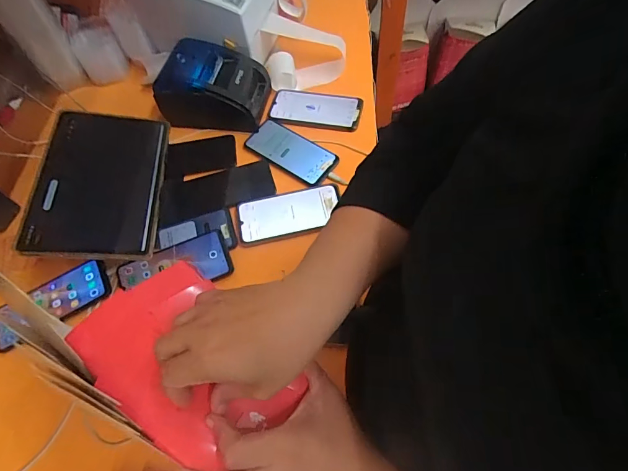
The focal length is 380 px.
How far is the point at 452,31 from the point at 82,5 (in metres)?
1.05

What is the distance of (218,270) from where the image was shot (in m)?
0.56

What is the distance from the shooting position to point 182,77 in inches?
24.59

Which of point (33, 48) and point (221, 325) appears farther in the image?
point (33, 48)

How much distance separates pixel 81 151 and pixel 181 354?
1.423 ft

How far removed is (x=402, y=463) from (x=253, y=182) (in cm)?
46.2

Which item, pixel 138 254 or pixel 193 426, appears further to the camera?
pixel 138 254

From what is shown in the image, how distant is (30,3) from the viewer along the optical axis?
0.65m

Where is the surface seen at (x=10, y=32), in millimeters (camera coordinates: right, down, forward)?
(-533, -356, 661)

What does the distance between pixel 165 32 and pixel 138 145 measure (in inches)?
10.77

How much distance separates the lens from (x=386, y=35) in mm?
1271

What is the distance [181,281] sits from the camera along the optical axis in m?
0.35

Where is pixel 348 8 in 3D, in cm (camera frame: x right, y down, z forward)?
(10.4, -69.2, 114.5)

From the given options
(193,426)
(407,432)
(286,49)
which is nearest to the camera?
(193,426)

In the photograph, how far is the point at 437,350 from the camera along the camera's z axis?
1.400 feet

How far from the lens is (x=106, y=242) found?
0.51m

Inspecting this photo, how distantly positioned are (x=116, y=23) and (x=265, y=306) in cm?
72.6

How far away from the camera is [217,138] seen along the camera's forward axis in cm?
68.7

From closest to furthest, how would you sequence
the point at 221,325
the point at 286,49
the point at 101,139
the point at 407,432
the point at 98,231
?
the point at 221,325 → the point at 407,432 → the point at 98,231 → the point at 101,139 → the point at 286,49

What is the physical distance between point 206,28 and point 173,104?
0.15 m

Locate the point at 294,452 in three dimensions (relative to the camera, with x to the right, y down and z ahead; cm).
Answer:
(-1.4, 16.3, 28.3)

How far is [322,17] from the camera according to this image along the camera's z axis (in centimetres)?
117.8
